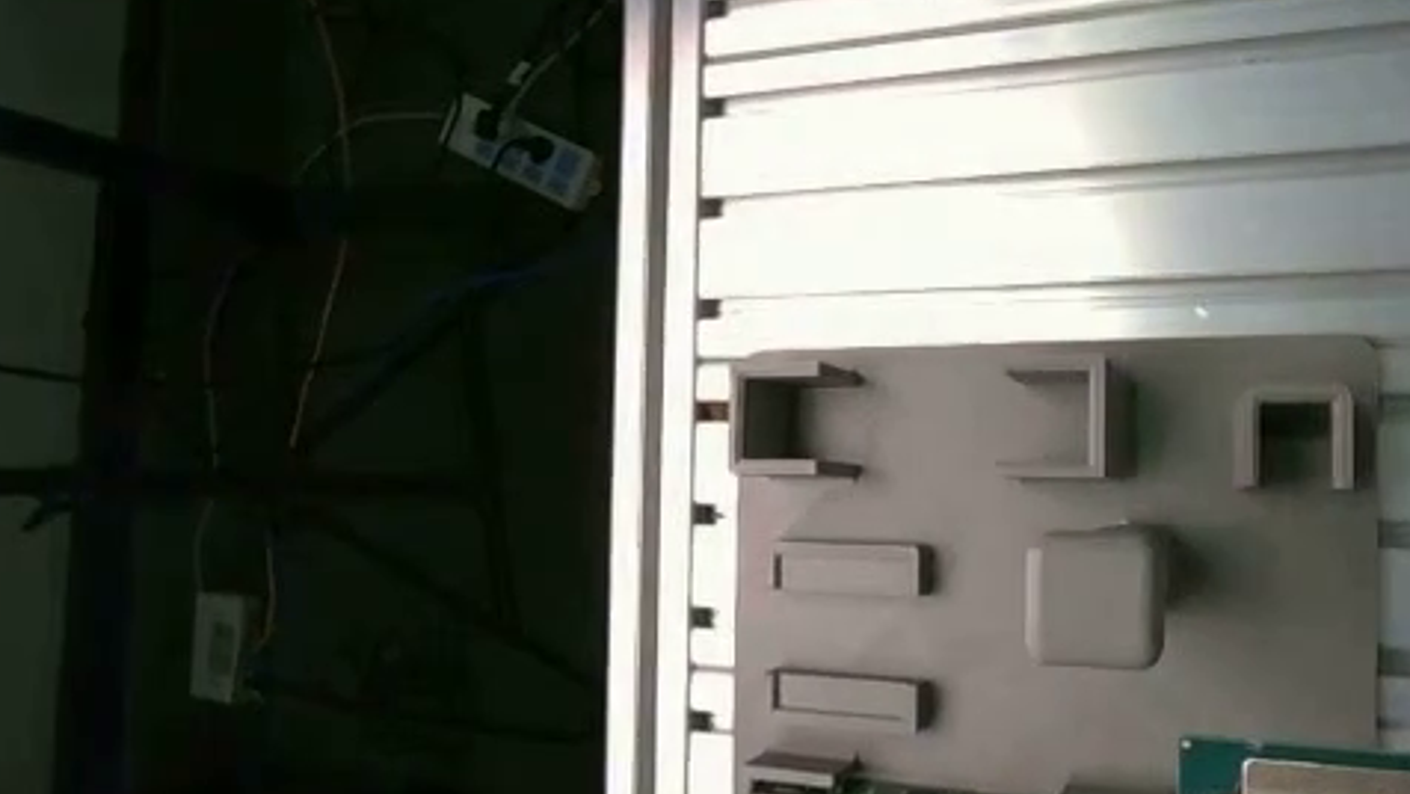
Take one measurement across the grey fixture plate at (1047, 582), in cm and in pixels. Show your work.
Physical span ≈ 19.3 cm
Edges: (736, 641), (1375, 641)
Span in pixels = 1375 - 736 = 639 px
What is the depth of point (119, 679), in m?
1.526
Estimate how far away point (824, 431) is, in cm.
38.6
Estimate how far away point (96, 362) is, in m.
1.551
